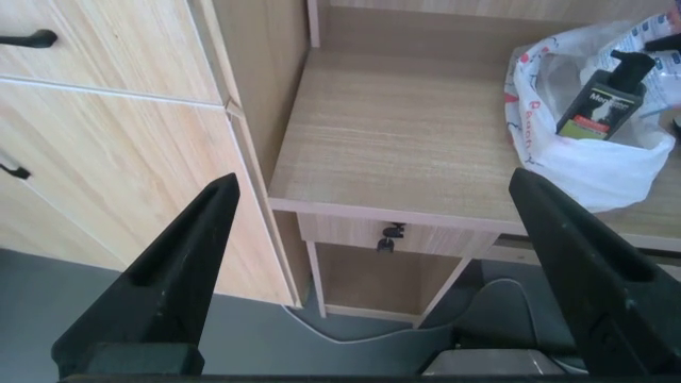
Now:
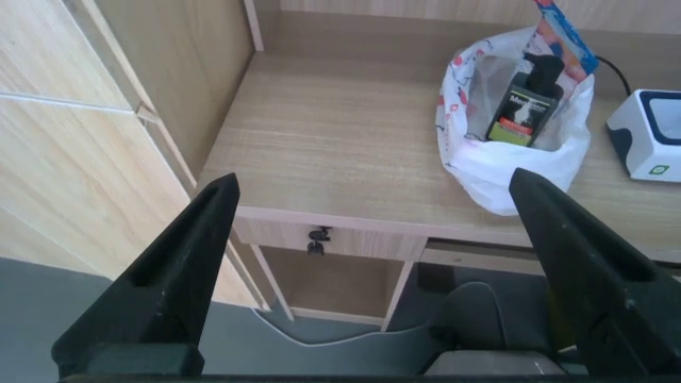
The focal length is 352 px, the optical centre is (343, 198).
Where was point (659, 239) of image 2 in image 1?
out of view
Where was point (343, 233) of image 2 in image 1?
[413, 229]
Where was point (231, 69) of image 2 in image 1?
[292, 65]
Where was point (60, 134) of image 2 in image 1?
[136, 130]
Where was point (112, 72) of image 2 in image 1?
[211, 67]
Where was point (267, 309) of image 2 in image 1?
[299, 306]
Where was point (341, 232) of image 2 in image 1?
[411, 228]
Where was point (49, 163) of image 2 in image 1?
[115, 159]
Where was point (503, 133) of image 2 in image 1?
[576, 131]
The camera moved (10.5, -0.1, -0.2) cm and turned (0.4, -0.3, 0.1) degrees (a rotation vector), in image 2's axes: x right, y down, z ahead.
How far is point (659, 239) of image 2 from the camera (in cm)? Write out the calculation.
Match in image 1: out of view, so can't triangulate
Depth ≈ 43.6 cm
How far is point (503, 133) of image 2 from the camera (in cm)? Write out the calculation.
Match in image 1: (576, 131)
Lens distortion: small
With the camera's turn undone = (576, 131) rotated by (-0.4, 0.3, -0.1) degrees = (578, 133)
Shift in x = 578 − 503 = 75 px
Pixels from centre = 578 − 343 = 235 px
Depth = (focal length × move right − pixels from centre × move ahead) ÷ shift = (352 × 10.5 − 235 × (-0.2)) ÷ 75 = (3696 − (-47)) ÷ 75 = 3743 ÷ 75 = 49.9 cm
